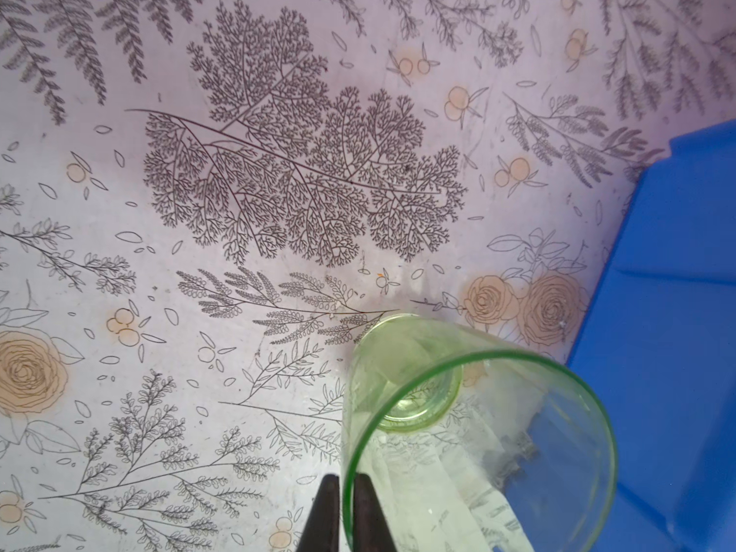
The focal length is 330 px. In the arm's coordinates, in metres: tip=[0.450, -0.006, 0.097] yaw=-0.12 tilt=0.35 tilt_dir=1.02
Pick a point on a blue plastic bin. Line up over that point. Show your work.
Blue plastic bin: pixel (700, 352)
Going straight down, the gripper lands at: (320, 378)
Offset right in the picture ≈ 0.146 m
Offset up in the picture ≈ 0.028 m
Picture right, in the arm's axes = (cos(yaw), sin(yaw)) = (cos(-0.12), sin(-0.12)) = (0.993, -0.120)
Picture up, in the arm's axes = (-sin(yaw), cos(yaw)) = (0.120, 0.993)
Move = offset right * picture right + offset up * picture up = 0.146 * (0.993, -0.120) + 0.028 * (0.120, 0.993) = (0.148, 0.010) m
Goal = tip + move = (0.450, -0.006) + (0.148, 0.010) = (0.598, 0.004) m
Length of the move = sqrt(0.148^2 + 0.010^2) = 0.148 m
Lined up before the move (within 0.02 m)? 0.148 >= 0.02, so no
